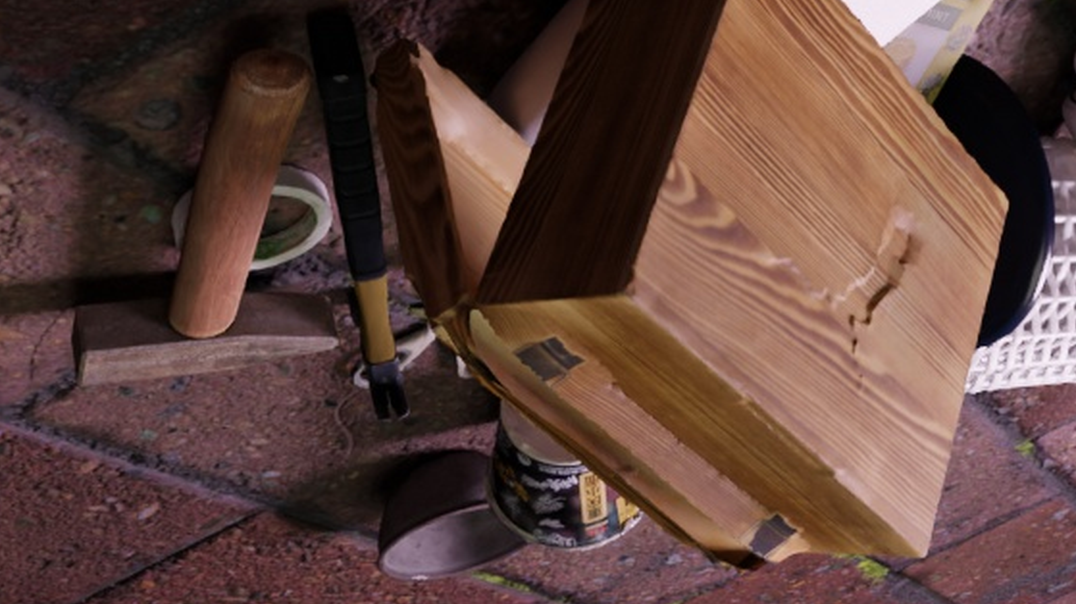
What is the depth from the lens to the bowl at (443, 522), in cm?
149.0
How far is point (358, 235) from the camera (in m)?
1.046
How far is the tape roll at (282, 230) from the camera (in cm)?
107.5
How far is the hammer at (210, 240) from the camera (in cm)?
102.0
